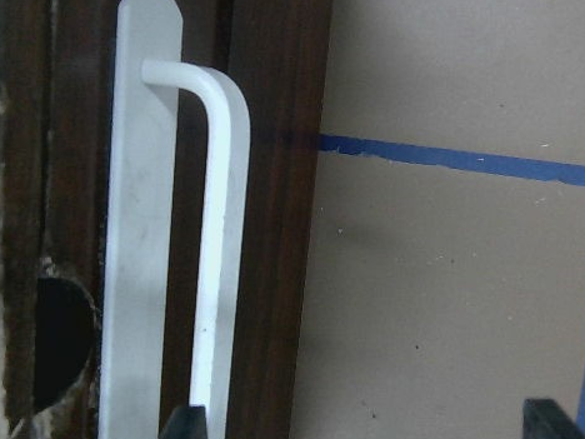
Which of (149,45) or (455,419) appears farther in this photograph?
(455,419)

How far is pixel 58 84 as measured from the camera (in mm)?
150

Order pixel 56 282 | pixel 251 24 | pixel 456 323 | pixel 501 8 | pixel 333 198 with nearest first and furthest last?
pixel 56 282, pixel 251 24, pixel 501 8, pixel 456 323, pixel 333 198

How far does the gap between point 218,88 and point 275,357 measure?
190 mm

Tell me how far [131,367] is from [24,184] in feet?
0.24

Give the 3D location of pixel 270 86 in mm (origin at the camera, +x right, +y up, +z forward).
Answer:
(-10, 58, 254)

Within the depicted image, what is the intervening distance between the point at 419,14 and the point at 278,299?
0.547 ft

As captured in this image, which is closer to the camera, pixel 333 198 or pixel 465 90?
pixel 465 90

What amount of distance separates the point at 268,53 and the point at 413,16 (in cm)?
9.7

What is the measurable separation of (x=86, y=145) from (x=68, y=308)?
1.83 inches

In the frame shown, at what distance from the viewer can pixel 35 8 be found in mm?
140

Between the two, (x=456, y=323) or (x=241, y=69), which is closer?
(x=241, y=69)

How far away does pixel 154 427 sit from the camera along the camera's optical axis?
0.21 metres

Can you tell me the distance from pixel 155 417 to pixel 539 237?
19.9 cm

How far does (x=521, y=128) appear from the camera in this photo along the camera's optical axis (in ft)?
0.93

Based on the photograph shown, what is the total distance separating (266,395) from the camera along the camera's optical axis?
0.31 m

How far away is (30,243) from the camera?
15.1 cm

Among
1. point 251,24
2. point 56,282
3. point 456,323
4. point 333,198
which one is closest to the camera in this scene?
point 56,282

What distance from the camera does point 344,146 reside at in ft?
1.06

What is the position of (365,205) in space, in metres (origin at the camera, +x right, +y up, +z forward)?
(0.041, 0.008, 0.322)

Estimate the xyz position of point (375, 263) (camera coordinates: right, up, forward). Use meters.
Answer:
(0.047, -0.025, 0.324)

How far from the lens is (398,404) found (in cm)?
32.8

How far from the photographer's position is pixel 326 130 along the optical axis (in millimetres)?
325
